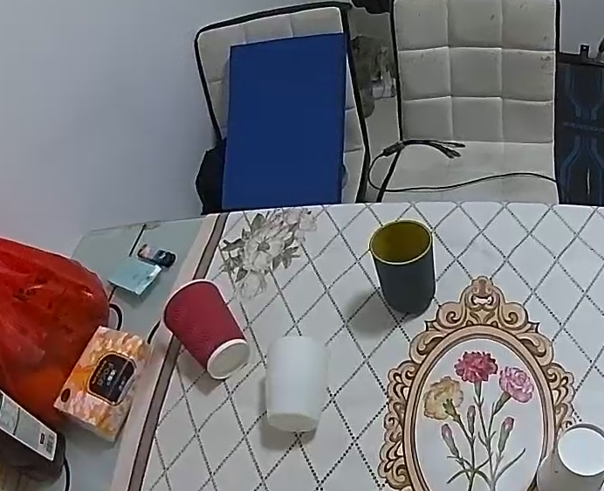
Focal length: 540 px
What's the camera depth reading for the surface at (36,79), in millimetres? Maybe 886 mm.
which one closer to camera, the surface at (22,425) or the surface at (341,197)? The surface at (22,425), I think.
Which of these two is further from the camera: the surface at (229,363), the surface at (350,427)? the surface at (229,363)
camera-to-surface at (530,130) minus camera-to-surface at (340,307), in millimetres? 597 mm.
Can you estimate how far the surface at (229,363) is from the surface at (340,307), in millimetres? ~165 mm
